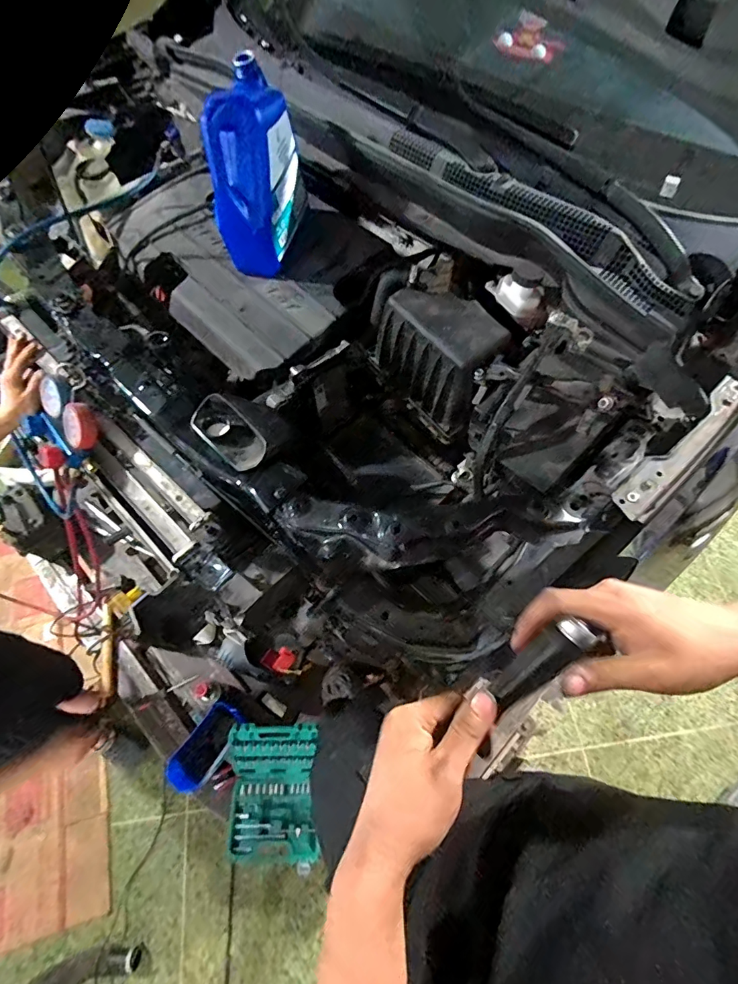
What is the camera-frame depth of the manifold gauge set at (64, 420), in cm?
77.3
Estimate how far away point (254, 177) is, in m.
0.746
